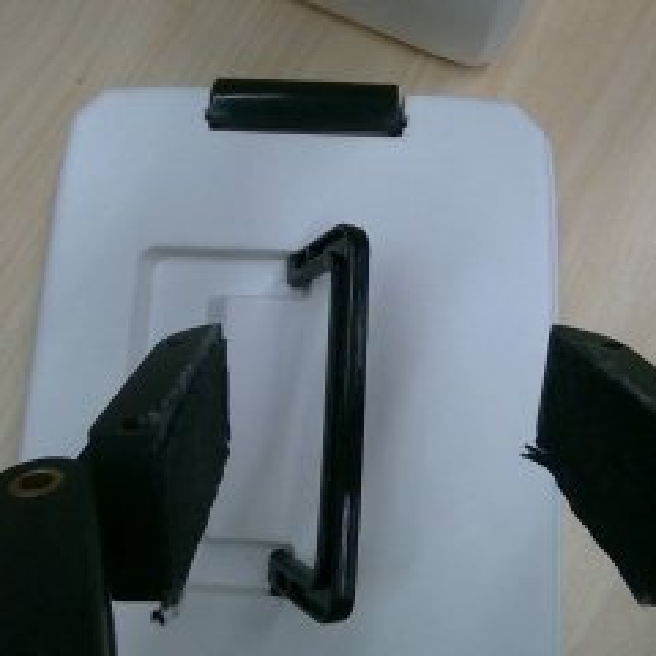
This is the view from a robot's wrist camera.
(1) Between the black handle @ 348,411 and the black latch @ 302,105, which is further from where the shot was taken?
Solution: The black latch is more distant.
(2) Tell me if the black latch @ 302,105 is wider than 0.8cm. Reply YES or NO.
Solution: YES
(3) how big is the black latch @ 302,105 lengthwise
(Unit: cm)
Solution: Maybe 6.8cm.
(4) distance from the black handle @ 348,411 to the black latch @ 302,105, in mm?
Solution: They're about 116mm apart.
